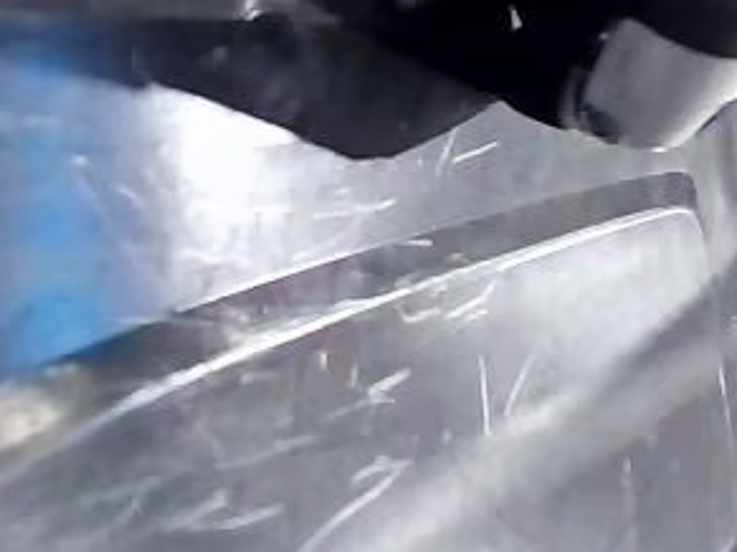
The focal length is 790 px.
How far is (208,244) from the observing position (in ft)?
0.287

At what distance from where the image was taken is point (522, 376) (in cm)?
12.4

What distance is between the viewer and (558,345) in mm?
129

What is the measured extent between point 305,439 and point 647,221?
80mm

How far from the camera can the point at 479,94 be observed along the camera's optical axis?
0.363 feet

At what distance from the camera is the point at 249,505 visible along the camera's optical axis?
9.3cm

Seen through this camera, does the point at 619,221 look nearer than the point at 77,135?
No

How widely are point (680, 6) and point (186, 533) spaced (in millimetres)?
71

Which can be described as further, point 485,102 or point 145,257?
point 485,102

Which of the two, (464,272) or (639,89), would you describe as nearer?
(639,89)

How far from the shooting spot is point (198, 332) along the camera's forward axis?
87mm

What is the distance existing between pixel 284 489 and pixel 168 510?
0.050ft

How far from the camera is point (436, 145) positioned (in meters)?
0.109

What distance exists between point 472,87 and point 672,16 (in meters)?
0.040

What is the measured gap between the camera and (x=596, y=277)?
136 millimetres

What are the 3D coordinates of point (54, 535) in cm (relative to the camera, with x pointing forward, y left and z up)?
(7.8, 3.1, -2.5)

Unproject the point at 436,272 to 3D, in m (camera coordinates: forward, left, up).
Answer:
(0.112, -0.009, 0.001)

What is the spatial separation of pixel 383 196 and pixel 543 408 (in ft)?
0.149

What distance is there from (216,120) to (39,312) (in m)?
0.028

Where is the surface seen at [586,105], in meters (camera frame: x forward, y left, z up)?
(0.087, -0.023, 0.019)

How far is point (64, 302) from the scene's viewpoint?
3.04 inches
